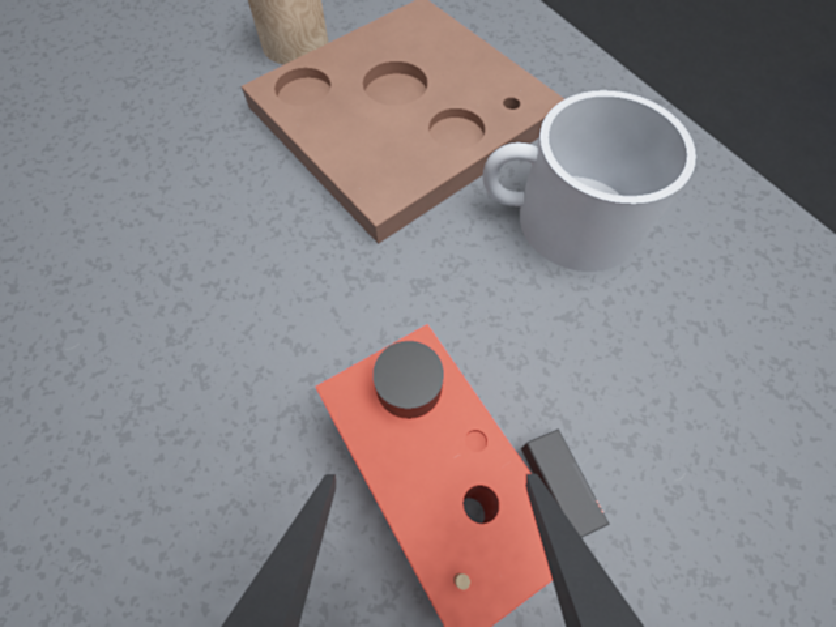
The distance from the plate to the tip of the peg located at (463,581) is 2 cm.
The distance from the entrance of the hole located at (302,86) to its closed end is 1 cm.
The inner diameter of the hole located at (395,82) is 5 cm.
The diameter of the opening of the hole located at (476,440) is 1 cm.
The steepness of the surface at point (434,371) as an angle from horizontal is 0 degrees.
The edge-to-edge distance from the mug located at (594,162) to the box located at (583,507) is 12 cm.
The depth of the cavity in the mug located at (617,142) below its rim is 7 cm.
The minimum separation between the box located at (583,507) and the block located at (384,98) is 17 cm.
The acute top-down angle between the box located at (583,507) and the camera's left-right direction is 68 degrees.
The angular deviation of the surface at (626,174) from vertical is 1 degree.
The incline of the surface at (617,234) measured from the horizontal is 89 degrees.
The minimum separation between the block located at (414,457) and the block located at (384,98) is 9 cm.
